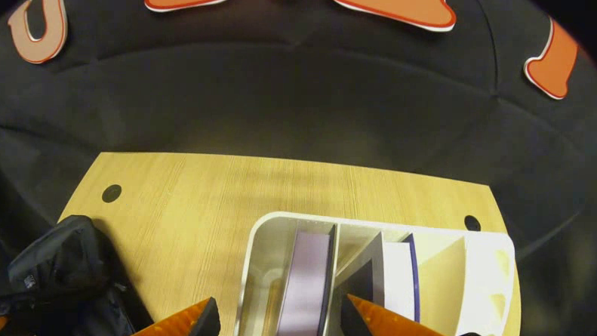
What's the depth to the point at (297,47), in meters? about 0.284 meters
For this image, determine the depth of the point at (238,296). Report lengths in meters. about 0.308 meters
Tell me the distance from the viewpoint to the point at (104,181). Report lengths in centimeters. about 46.0 centimeters
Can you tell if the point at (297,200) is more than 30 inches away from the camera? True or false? false
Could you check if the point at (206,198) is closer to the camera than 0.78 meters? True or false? true
